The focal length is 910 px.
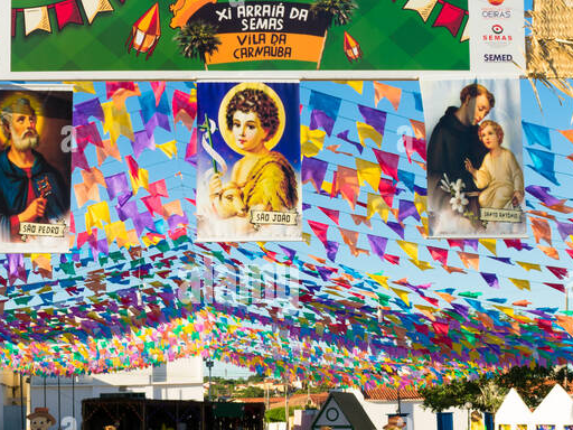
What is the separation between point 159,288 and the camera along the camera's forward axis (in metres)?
20.6

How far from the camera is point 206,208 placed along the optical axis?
7.86 metres

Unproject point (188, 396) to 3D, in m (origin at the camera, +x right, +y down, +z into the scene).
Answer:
(-5.54, 10.27, 50.41)

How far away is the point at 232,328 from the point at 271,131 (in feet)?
67.8

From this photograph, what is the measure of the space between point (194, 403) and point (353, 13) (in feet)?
93.8

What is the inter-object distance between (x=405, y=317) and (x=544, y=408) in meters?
10.7

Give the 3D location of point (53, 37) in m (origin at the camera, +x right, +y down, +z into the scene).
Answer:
(-1.86, -1.39, 7.38)

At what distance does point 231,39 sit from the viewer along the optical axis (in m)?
7.45

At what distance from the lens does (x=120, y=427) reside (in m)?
33.1

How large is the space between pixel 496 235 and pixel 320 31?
2186 millimetres

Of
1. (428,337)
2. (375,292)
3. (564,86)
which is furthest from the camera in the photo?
(428,337)

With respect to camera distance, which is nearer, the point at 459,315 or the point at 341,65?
the point at 341,65

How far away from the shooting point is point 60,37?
7367 millimetres

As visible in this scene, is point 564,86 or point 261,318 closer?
point 564,86

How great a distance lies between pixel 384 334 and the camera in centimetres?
2236

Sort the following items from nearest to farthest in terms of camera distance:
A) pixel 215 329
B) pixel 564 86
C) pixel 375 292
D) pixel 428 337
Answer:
pixel 564 86, pixel 375 292, pixel 428 337, pixel 215 329

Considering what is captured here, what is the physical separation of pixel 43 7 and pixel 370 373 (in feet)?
88.1

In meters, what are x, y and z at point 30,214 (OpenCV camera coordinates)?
(-2.16, 0.00, 7.63)

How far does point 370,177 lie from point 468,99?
2.51 metres

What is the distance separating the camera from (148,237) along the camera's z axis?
50.3 feet

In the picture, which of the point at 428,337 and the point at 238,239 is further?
the point at 428,337

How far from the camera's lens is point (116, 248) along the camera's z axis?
1623 centimetres

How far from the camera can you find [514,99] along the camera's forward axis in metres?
7.70
